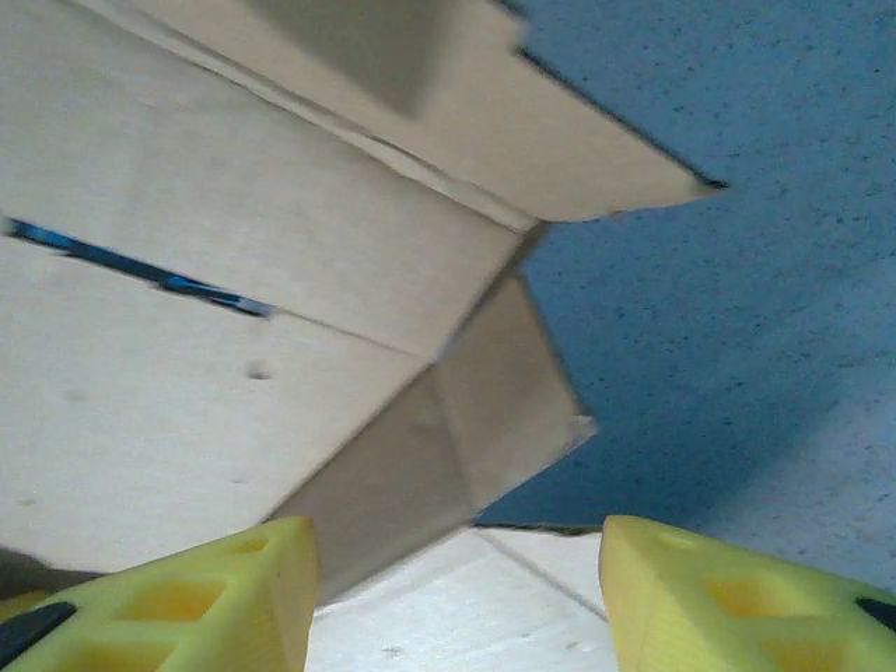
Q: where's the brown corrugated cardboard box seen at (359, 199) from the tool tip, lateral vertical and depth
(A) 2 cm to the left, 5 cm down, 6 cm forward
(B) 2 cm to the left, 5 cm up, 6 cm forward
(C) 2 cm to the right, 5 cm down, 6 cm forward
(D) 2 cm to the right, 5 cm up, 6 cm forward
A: B
